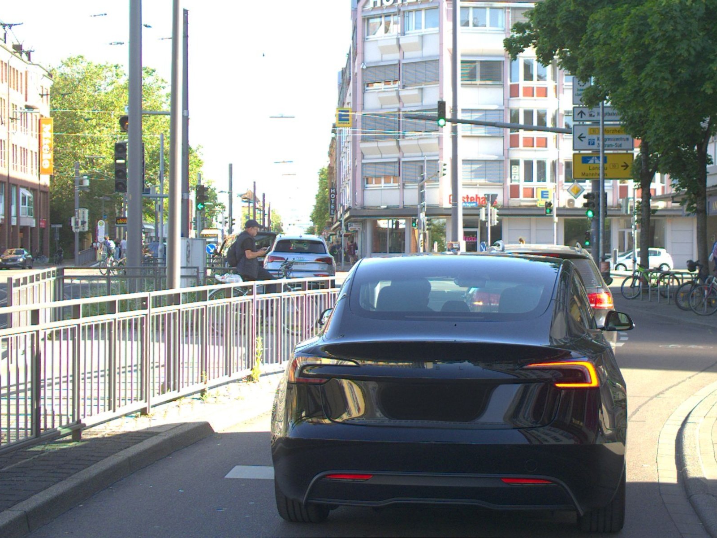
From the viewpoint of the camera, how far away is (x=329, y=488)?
7.33m

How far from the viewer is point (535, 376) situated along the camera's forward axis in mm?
7211

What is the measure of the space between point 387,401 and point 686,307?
30.1 metres

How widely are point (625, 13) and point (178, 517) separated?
23.3 m

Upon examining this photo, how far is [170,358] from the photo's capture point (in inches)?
469

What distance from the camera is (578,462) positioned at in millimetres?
7239

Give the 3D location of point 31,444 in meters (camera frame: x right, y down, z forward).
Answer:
(-2.00, 1.07, 9.44)

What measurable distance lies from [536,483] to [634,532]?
1188mm

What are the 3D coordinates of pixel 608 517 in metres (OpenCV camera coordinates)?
(1.22, 1.20, 7.46)

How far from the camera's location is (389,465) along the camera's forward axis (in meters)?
7.35

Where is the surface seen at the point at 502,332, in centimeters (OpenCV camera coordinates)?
(69, 30, 735)

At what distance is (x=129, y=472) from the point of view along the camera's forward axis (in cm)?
957

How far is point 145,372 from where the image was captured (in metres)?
11.5

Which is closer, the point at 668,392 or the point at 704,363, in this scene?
the point at 668,392

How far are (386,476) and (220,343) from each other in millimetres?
6093

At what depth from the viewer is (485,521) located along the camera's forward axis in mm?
8129

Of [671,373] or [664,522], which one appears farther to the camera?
[671,373]

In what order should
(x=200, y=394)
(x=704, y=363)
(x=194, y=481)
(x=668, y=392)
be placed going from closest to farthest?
(x=194, y=481) → (x=200, y=394) → (x=668, y=392) → (x=704, y=363)

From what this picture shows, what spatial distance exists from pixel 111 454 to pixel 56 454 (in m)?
0.38

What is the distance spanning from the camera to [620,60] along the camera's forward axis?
34.3 metres

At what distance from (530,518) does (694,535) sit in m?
1.49

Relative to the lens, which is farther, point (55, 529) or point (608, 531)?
point (55, 529)

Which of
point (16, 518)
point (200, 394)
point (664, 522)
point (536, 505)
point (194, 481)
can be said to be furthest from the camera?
point (200, 394)
